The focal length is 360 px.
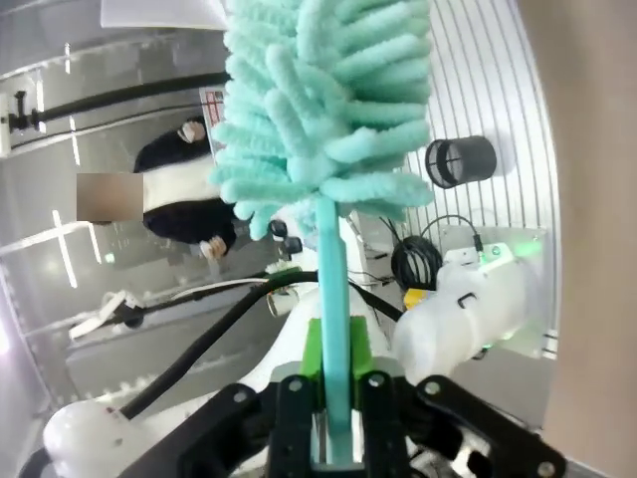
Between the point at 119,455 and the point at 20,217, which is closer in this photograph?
the point at 119,455

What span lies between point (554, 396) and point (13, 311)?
2887 millimetres

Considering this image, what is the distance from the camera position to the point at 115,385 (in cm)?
233.8

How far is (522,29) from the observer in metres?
0.40

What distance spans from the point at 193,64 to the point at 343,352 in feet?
8.82

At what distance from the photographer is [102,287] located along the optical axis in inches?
83.81

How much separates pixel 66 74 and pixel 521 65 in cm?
263.4

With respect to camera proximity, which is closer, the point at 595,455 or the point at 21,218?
the point at 595,455

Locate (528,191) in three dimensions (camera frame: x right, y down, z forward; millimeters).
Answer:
(330, -84, 493)

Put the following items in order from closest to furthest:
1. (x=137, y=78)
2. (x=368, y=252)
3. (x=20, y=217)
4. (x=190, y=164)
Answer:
(x=368, y=252) → (x=190, y=164) → (x=20, y=217) → (x=137, y=78)

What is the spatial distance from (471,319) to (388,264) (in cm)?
37.6

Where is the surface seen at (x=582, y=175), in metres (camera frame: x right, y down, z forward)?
(0.267, -0.070, 0.288)

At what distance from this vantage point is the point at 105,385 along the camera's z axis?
2292mm

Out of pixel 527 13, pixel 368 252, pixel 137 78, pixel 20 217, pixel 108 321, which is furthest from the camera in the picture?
pixel 137 78

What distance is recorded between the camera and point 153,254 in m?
2.27

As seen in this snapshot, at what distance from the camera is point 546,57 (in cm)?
28.3

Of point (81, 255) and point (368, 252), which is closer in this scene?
point (368, 252)

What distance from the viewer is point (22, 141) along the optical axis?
172.8 centimetres

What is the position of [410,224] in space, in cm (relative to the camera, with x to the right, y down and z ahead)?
(20.2, -4.5, 76.9)

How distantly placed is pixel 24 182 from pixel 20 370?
1397mm

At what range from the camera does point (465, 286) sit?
514mm

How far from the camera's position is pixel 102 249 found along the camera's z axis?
6.881ft

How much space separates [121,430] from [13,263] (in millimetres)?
2393
